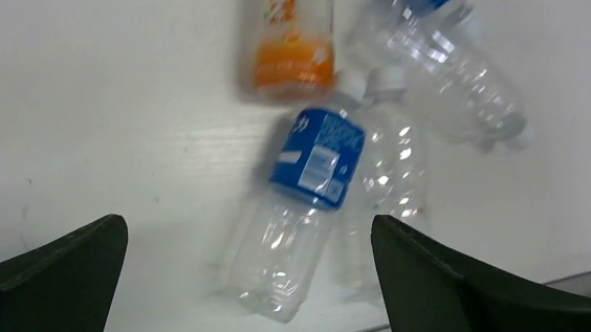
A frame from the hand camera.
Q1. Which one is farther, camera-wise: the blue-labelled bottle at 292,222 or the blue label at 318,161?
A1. I think the blue-labelled bottle.

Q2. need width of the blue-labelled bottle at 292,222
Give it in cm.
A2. Maybe 6.1 cm.

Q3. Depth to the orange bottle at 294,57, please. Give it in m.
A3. 0.307 m from the camera.

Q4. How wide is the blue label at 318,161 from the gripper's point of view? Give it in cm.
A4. Close to 5.8 cm.

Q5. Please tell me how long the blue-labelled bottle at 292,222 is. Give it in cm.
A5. Best guess, 22.1 cm.

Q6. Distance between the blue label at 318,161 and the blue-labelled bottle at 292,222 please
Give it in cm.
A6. Estimated: 7.6 cm.

